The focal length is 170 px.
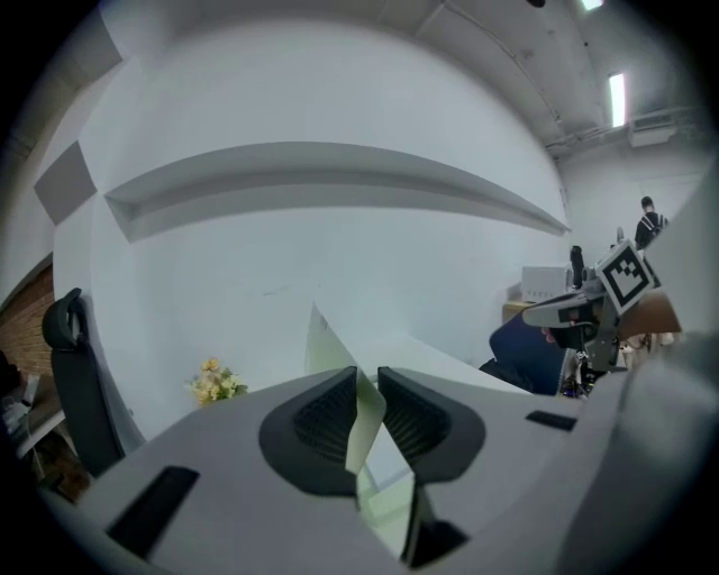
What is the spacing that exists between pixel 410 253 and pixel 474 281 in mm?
488

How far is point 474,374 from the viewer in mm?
393

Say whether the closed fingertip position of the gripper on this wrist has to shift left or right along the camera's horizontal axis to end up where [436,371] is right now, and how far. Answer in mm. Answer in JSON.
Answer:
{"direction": "right", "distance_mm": 213}

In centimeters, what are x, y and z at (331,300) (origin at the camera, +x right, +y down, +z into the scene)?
(-10.7, 4.7, 60.0)

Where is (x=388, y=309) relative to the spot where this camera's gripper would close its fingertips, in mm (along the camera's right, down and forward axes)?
(99, 37, 571)

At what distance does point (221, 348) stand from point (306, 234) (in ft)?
1.64

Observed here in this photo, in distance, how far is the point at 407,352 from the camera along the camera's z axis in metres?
0.59

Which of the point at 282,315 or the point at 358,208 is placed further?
the point at 358,208

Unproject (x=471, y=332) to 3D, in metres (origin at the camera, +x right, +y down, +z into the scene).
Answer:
(0.654, 0.274, 0.895)

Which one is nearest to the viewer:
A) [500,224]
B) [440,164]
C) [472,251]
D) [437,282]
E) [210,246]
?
[210,246]

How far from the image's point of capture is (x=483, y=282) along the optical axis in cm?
91.5

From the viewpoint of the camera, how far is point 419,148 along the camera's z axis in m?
0.51

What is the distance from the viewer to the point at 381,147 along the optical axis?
46.4 centimetres

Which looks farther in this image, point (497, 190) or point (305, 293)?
point (497, 190)

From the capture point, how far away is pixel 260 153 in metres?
0.38

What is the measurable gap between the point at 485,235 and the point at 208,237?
4.564 ft

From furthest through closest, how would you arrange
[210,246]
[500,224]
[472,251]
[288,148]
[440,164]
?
[500,224] > [472,251] > [440,164] > [210,246] > [288,148]

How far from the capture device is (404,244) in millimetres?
696

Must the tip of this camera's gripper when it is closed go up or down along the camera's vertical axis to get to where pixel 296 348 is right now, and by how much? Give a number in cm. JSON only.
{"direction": "down", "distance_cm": 16.5}

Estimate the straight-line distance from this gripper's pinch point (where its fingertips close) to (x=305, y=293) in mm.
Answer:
500

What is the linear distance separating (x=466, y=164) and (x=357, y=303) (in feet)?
2.65

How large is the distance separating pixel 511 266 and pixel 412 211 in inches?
40.01

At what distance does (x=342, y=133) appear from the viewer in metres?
0.42

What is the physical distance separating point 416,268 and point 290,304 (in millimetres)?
530

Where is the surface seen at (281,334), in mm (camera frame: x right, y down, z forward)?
(-277, 162, 542)

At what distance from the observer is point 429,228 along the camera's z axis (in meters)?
0.74

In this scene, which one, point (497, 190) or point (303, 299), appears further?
point (497, 190)
